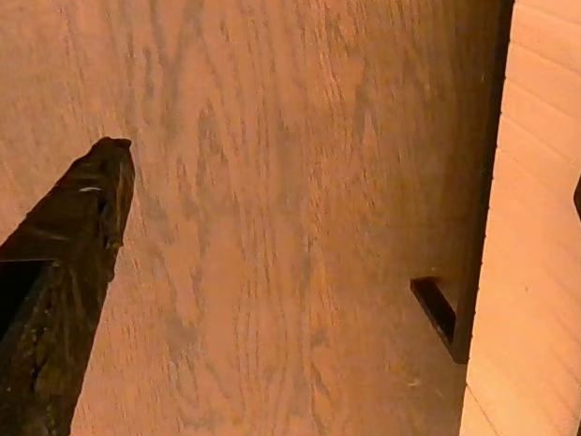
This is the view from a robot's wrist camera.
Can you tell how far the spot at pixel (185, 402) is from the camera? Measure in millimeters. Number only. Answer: 565
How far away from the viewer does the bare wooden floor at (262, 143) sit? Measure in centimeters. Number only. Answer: 45.7
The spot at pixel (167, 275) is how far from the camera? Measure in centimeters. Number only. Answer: 49.6
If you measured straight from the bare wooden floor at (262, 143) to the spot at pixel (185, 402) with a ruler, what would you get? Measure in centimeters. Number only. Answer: 26.3
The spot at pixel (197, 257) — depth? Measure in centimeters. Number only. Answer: 49.3
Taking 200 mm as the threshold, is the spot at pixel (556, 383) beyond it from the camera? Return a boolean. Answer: true
